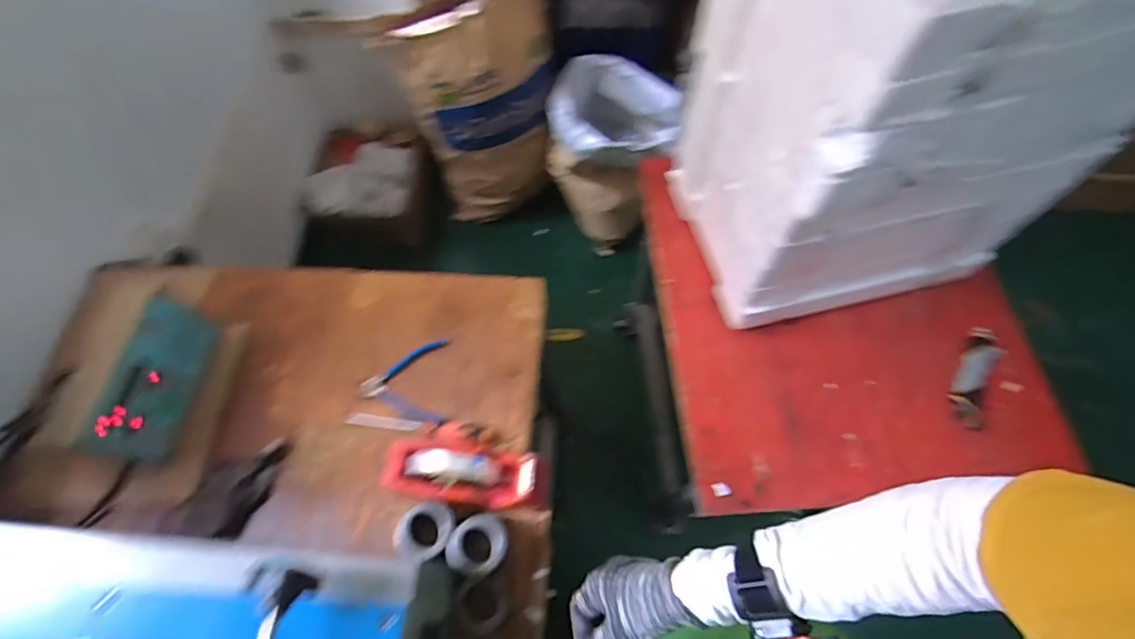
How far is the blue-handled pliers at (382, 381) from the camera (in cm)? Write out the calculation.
Opposite edges: (361, 393), (449, 341)
Actual size across the line of sight ~ 15.6 cm
Apparent size = sqrt((449 - 361)**2 + (393 - 341)**2) = 102 px
Focal length ~ 540 px
Depth = focal length * actual size / apparent size = 540 * 15.6 / 102 = 82.6 cm
